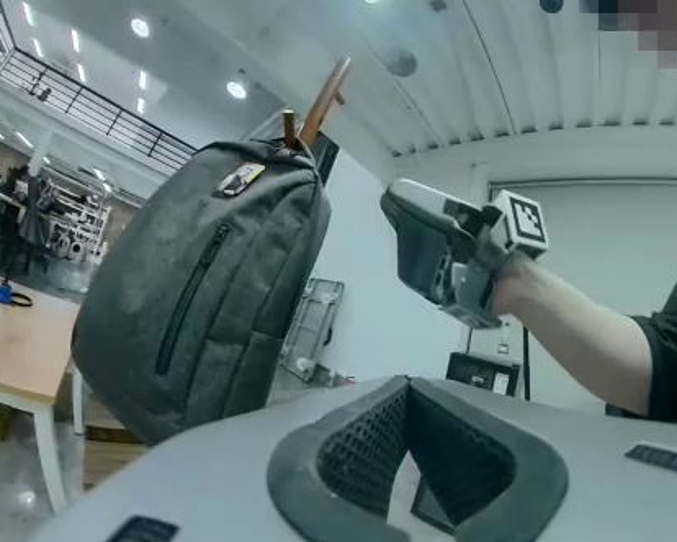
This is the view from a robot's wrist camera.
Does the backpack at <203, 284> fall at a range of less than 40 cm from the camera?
yes

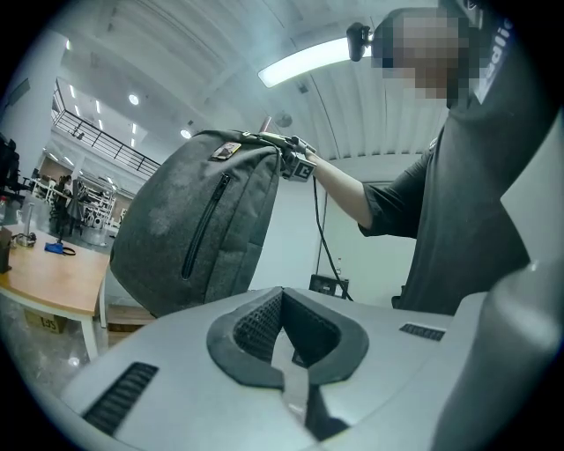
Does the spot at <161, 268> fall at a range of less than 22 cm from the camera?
yes

